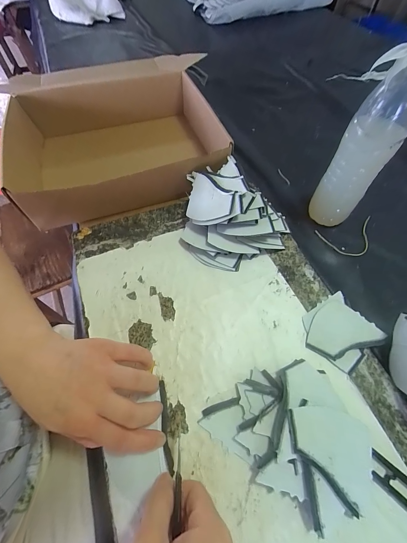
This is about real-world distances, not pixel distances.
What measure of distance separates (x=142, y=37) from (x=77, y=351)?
109.7cm

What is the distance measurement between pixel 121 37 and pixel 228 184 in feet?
3.00

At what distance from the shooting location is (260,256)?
1.098ft

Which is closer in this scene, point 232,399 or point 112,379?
point 112,379

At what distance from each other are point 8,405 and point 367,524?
1.172 ft

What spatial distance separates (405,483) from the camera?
21.2 centimetres

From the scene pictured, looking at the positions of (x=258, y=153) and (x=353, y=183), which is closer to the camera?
(x=353, y=183)

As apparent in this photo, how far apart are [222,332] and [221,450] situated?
0.11 metres

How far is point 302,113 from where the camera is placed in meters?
0.62

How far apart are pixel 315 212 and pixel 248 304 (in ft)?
0.69

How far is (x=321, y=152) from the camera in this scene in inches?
19.27

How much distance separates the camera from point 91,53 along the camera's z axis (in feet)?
2.59

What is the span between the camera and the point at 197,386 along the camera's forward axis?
10.00 inches

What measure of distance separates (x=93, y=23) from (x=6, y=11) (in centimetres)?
55.4

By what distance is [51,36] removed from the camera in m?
0.80

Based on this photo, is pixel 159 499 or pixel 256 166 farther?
pixel 256 166

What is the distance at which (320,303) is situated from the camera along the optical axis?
0.30 m

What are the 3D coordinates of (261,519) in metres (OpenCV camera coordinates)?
(0.050, 0.213, 0.204)

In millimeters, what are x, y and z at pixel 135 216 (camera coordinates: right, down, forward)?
(-107, -85, 369)

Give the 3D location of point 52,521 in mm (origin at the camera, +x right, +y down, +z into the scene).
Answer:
(-188, 310, 294)

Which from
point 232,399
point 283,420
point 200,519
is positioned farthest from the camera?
point 232,399

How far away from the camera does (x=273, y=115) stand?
0.60 metres

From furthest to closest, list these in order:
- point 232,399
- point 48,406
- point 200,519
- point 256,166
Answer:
point 256,166 → point 232,399 → point 48,406 → point 200,519
